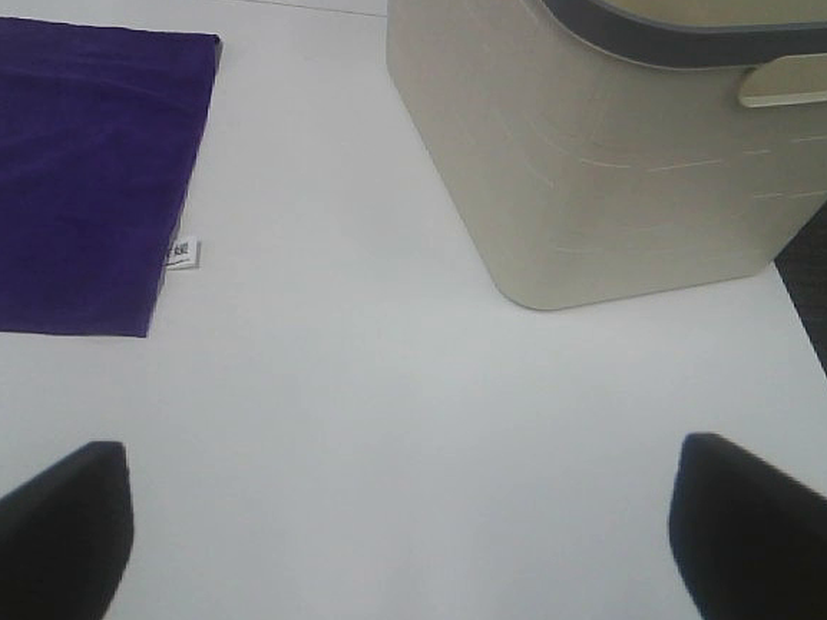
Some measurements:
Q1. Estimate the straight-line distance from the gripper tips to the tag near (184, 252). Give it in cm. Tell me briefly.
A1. Distance from the claw tips to the tag near (184, 252) is estimated at 37 cm.

